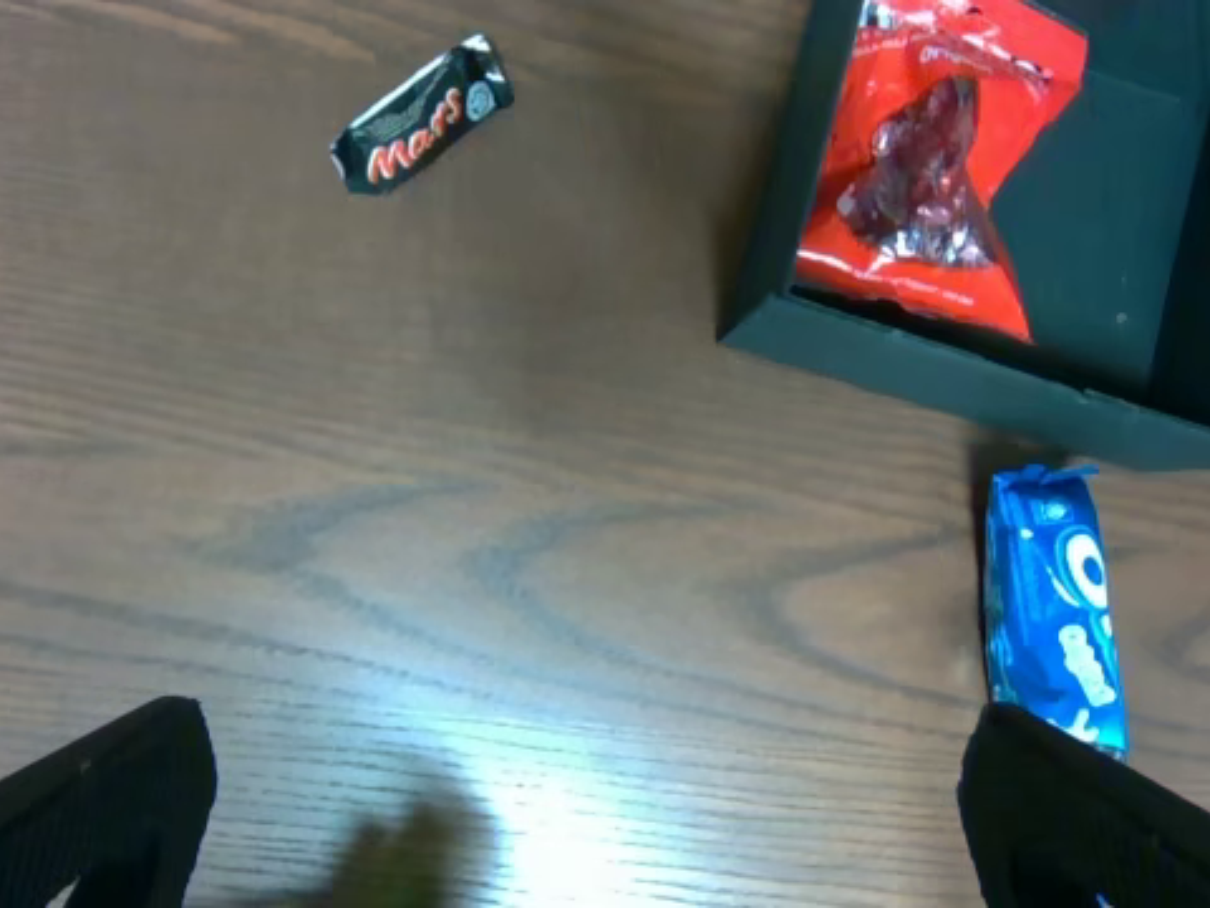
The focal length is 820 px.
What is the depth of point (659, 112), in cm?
36.7
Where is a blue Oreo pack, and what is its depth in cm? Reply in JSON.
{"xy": [1047, 616], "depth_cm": 32.3}
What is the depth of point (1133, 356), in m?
0.371
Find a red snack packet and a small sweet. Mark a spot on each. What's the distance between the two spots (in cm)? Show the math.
Red snack packet: at (964, 76), depth: about 33.0 cm
Small sweet: at (427, 114), depth: about 33.5 cm
Offset across the image: about 21.9 cm
Depth offset = 33.5 - 33.0 = 0.5 cm
Distance = sqrt(offset across the image^2 + depth offset^2) = sqrt(21.9^2 + 0.5^2) = 21.9 cm
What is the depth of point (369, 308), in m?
0.351
